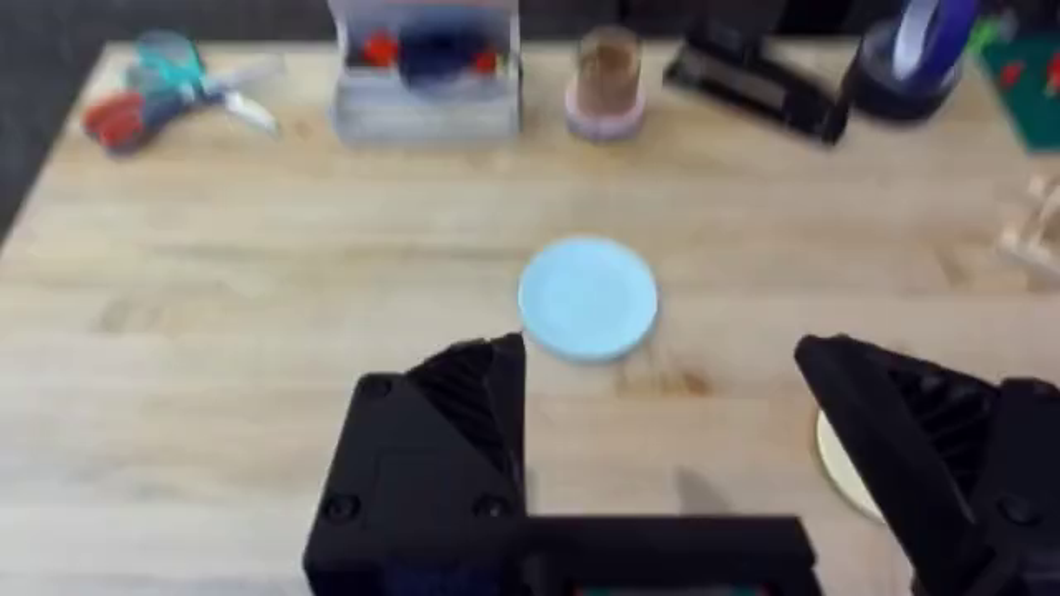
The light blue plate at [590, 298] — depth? Approx. 0.504 m
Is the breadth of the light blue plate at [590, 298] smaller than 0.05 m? Nope
